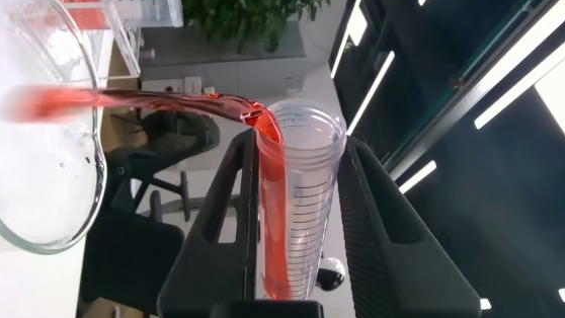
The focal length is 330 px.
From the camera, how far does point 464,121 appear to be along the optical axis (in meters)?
3.88

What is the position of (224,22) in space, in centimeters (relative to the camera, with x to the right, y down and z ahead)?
(-50.7, -118.4, 283.5)

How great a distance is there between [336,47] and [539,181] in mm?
2667

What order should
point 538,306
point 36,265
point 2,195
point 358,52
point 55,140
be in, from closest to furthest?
1. point 2,195
2. point 36,265
3. point 55,140
4. point 538,306
5. point 358,52

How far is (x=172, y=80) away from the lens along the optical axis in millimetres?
3275

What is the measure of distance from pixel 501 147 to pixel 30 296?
4.06 m

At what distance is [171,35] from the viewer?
322.5 centimetres

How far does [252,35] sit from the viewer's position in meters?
3.06

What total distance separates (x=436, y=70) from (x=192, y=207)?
133.85 inches

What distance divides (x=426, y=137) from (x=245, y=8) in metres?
2.47

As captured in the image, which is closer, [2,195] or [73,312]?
[2,195]

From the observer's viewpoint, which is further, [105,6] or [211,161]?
[211,161]

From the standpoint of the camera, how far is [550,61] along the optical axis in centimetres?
274.7

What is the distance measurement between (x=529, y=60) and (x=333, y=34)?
194.3 centimetres

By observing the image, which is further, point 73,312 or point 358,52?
point 358,52

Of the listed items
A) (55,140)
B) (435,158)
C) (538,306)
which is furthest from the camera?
(435,158)

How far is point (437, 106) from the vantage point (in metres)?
3.53

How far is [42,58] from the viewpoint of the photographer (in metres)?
0.27

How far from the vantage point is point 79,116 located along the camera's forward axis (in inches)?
13.11

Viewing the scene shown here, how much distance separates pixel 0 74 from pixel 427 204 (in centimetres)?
476.8

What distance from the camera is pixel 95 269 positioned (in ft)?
2.61

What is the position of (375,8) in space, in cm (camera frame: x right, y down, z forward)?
(138.0, -224.0, 491.8)

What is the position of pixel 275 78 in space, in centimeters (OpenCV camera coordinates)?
(-7.3, -87.3, 357.0)
